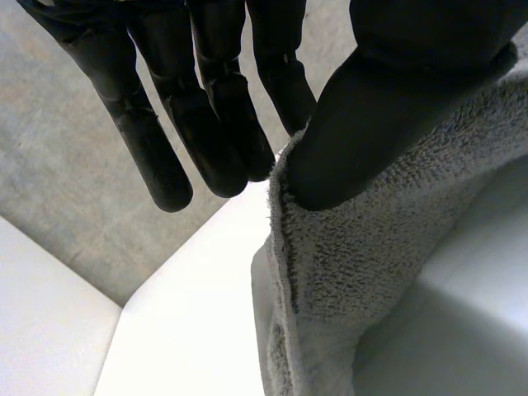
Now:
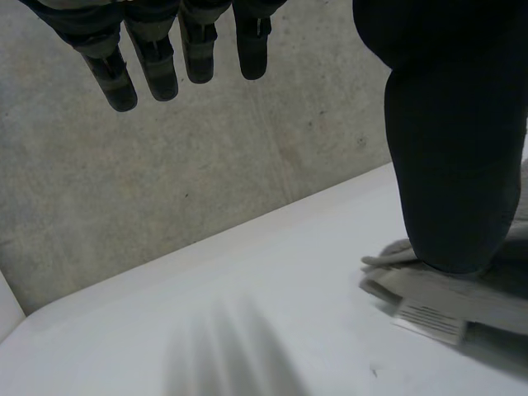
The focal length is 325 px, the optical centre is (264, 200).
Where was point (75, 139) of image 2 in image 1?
[85, 140]
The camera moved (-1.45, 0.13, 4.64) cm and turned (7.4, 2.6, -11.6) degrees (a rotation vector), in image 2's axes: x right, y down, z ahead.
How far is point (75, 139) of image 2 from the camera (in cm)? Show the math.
Same point in image 1: (85, 140)
Lens distortion: small
Without the rotation = (85, 140) rotated by (-7.4, -2.6, 11.6) degrees = (81, 145)
Shift in x = 81 - 75 = 6 px, too small to triangulate
Estimated depth ≈ 56.1 cm
